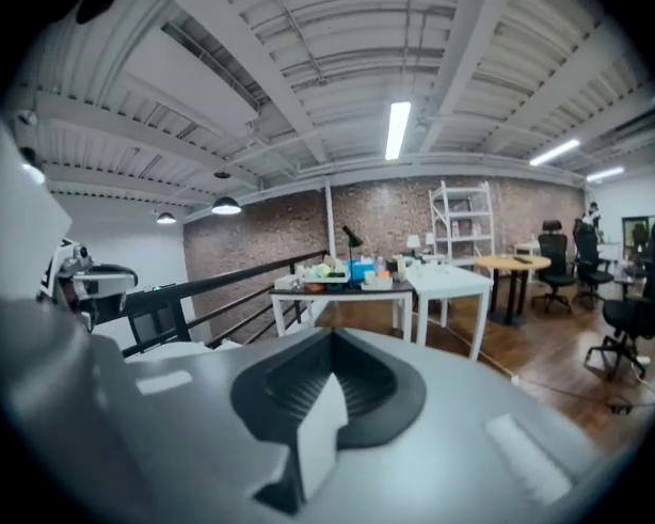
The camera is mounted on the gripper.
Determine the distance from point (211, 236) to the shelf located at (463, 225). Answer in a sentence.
They're about 6.58 m apart.
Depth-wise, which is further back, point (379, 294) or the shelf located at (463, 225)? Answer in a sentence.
The shelf located at (463, 225) lies farther out.
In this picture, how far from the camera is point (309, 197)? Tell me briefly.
3.42 m or so.
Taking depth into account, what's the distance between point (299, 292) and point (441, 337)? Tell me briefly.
approx 1.59 m
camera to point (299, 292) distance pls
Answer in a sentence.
It's roughly 1.32 m from the lens.
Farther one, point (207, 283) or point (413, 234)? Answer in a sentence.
Point (413, 234) is further.
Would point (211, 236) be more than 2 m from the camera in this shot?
Yep
